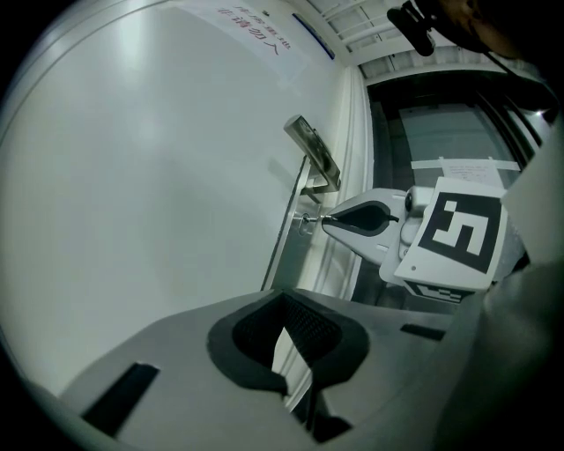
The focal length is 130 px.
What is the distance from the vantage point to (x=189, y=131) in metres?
0.106

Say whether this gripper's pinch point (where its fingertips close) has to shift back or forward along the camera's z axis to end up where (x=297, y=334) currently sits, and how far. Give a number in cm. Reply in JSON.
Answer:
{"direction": "back", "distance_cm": 2.6}

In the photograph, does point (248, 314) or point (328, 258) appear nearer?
point (248, 314)

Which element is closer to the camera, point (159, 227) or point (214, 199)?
point (159, 227)

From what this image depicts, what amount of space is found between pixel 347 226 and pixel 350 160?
23.4cm

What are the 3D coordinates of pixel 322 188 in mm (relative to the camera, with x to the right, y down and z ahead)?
(65, -62, 212)

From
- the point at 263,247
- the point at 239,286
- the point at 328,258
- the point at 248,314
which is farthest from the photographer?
the point at 328,258

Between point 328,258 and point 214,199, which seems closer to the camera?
point 214,199

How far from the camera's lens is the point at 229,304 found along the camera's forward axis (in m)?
0.079

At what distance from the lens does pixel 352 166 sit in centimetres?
30.1

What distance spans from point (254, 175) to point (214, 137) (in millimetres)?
66

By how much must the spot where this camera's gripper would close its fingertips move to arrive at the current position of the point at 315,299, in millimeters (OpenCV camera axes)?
(15, 0, -23)

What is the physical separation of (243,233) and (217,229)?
3.3 cm

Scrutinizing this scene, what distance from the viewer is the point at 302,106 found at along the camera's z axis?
22.0cm

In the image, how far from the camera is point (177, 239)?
0.110 metres

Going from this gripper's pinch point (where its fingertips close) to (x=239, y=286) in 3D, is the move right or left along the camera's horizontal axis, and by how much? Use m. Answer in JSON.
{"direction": "left", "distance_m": 0.065}

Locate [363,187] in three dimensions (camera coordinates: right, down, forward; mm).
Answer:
(216, -102, 319)

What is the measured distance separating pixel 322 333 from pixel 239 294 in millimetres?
127

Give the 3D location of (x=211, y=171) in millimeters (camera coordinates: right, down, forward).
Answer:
(-78, -58, 128)

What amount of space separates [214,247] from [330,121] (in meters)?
0.399

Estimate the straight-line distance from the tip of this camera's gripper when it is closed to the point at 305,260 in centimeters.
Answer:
12.8

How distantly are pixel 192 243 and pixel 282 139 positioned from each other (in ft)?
0.638

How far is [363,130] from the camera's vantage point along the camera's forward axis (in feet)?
1.162

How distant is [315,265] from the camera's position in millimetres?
236

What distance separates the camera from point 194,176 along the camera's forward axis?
117 millimetres

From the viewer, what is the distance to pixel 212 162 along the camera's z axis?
128 millimetres

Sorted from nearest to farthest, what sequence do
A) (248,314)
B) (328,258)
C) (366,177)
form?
(248,314) → (328,258) → (366,177)
